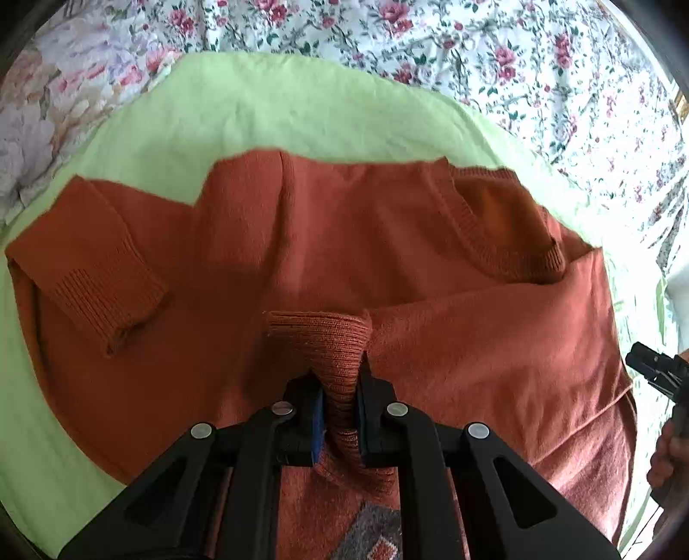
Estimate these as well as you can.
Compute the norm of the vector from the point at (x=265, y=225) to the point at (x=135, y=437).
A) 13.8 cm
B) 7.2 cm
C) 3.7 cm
A
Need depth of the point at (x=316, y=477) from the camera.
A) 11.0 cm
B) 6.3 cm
A
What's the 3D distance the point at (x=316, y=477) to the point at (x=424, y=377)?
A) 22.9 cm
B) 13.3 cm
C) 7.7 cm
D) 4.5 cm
C
